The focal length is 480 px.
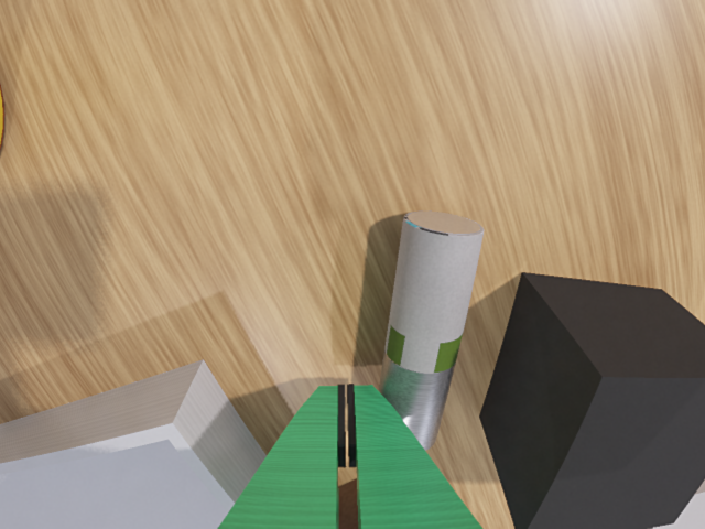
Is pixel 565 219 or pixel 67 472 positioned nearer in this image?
pixel 565 219

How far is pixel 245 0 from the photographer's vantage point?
0.356 feet

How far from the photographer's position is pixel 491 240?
0.13 meters

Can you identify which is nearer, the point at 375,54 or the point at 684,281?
the point at 375,54

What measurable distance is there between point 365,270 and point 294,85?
0.06m

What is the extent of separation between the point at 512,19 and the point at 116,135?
11.4 cm

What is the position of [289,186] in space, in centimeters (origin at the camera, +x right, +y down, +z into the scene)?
(-1.7, -2.1, 12.8)

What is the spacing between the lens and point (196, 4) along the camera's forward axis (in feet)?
0.36

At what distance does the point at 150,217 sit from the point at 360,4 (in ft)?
0.27

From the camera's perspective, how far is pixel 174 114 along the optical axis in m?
0.12

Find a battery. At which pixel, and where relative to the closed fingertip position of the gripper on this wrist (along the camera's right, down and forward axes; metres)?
(429,316), offset (0.021, -0.026, -0.022)

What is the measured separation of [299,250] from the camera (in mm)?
134

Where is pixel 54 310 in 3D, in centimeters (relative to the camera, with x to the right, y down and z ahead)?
(-10.3, 1.6, 14.3)

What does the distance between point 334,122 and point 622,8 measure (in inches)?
3.55

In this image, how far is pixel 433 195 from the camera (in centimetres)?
12.8

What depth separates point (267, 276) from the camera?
0.14 meters

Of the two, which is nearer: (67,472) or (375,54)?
(375,54)

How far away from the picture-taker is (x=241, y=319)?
0.14 m

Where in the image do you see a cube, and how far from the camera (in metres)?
(608, 405), 0.088 metres
